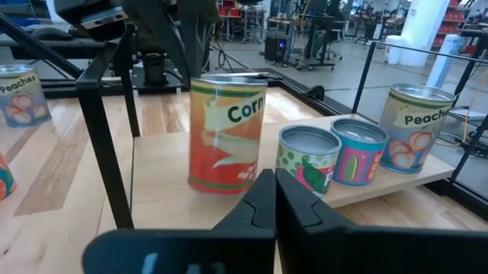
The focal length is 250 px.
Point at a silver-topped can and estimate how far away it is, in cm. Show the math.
Pixel: (23, 99)
Edge pixels: (11, 64), (29, 126)
Apparent span = sqrt((29 - 11)**2 + (126 - 64)**2) = 65 px
True span ~ 11.3 cm
Depth = focal length * true span / apparent span = 250 * 11.3 / 65 = 43.5 cm
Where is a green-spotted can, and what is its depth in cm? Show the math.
Pixel: (310, 152)
Edge pixels: (277, 149), (335, 167)
Apparent span = sqrt((335 - 277)**2 + (167 - 149)**2) = 61 px
True span ~ 6.1 cm
Depth = focal length * true span / apparent span = 250 * 6.1 / 61 = 25.0 cm
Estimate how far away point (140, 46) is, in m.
0.583
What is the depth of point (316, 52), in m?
4.282
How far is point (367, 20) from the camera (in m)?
4.510
